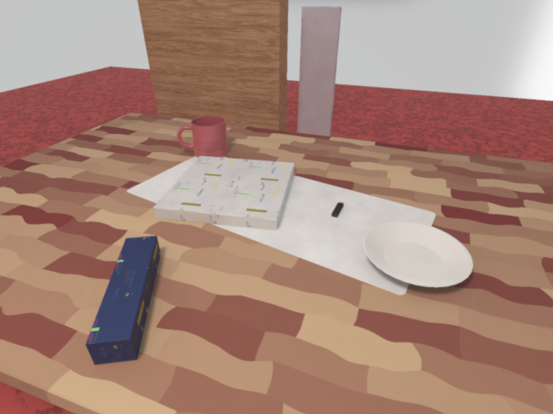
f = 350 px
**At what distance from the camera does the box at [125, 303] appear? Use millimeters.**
407 mm.

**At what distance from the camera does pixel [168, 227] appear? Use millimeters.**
602 mm.

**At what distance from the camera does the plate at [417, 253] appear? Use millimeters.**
535 mm.

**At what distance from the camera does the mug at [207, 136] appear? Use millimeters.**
814 mm.

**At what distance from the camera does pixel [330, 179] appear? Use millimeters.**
759 mm.

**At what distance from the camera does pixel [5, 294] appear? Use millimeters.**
468 mm.

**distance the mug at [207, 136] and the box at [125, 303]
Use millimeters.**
494 mm.

